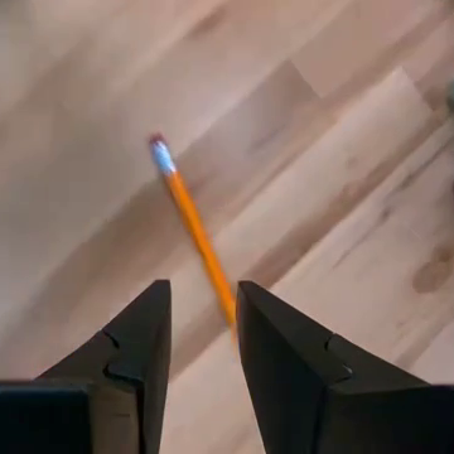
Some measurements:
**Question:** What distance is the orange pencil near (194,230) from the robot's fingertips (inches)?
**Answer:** 4.3 inches

